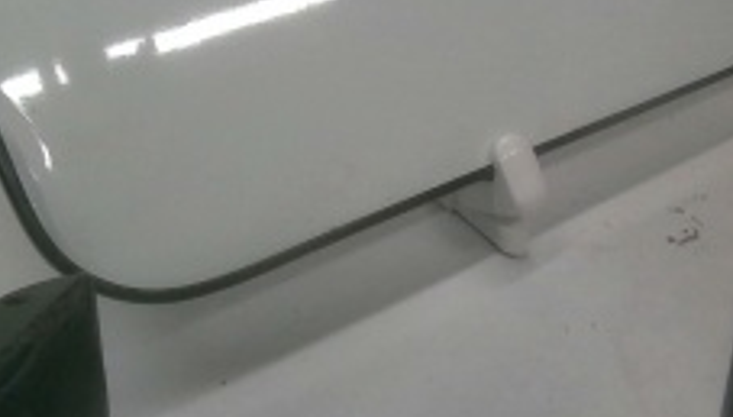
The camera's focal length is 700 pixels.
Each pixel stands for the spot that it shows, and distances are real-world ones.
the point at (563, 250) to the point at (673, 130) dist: 9 cm
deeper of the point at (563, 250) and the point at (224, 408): The point at (563, 250)
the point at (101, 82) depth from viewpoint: 15 cm
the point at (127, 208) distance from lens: 15 cm
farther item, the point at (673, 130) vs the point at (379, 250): The point at (673, 130)
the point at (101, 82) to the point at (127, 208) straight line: 3 cm
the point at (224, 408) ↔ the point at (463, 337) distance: 7 cm
